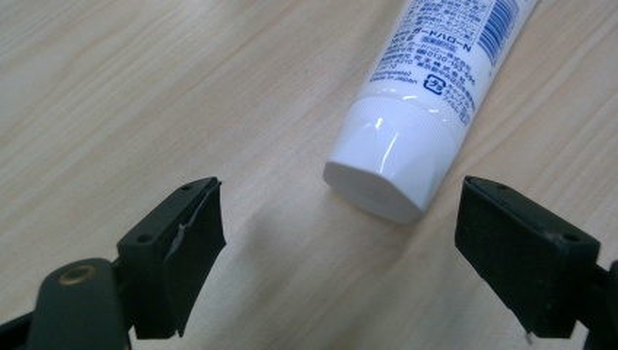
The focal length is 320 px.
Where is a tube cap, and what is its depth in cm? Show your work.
Pixel: (391, 165)
Edge pixels: (341, 134), (440, 181)
Size in the image = √((440 - 341)² + (181 - 134)²) = 110 px
Actual size ≈ 3.3 cm
Distance = focal length · actual size / size in the image = 320 · 3.3 / 110 = 9.6 cm
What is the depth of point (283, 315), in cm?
12.0
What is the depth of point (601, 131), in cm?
13.4
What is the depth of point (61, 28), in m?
0.15
